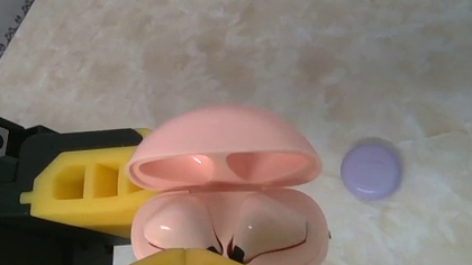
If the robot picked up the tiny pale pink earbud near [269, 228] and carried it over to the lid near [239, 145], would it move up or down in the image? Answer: Up.
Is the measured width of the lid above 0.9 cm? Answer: Yep.
